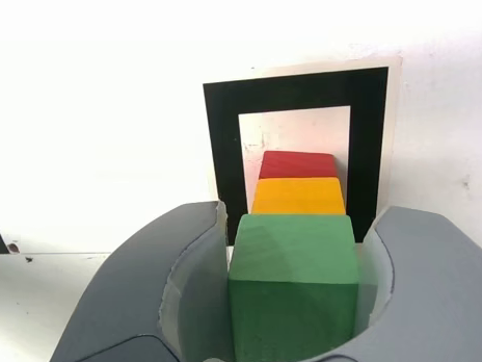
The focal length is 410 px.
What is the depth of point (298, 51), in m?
0.21
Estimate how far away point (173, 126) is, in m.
0.24
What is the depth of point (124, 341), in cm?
7.4
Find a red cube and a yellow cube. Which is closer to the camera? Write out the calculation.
Red cube: at (299, 165), depth ≈ 22.0 cm
Yellow cube: at (299, 197), depth ≈ 18.5 cm
Compare the depths: 18.5 < 22.0
Answer: yellow cube
